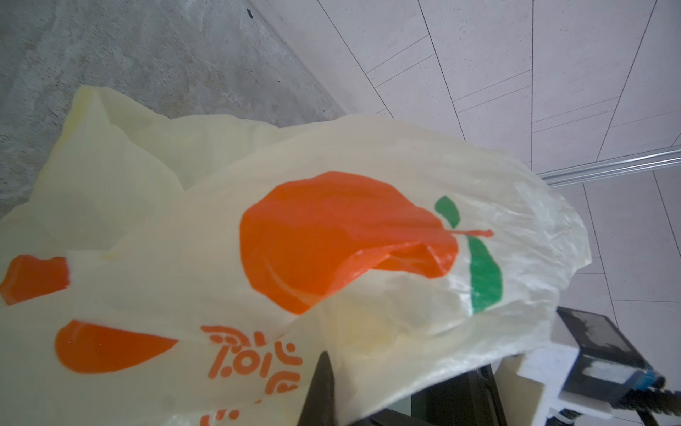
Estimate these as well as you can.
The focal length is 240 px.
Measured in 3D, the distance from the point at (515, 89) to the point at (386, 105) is 26 centimeters.
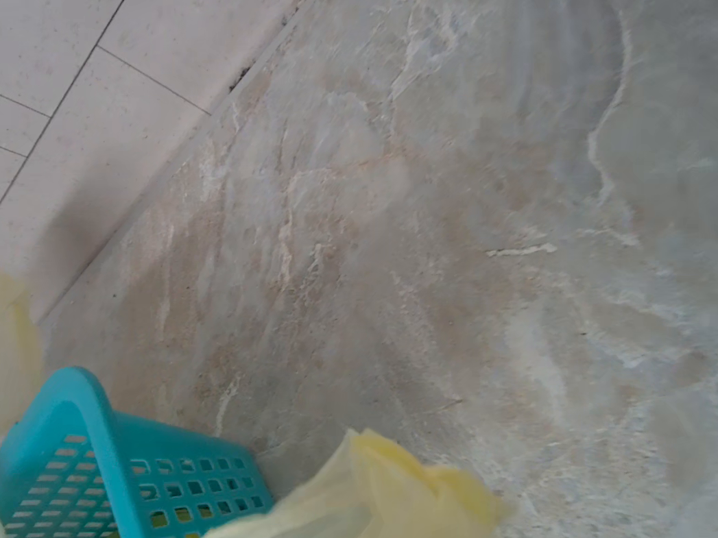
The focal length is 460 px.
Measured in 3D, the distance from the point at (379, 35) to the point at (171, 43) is 13 centimeters.
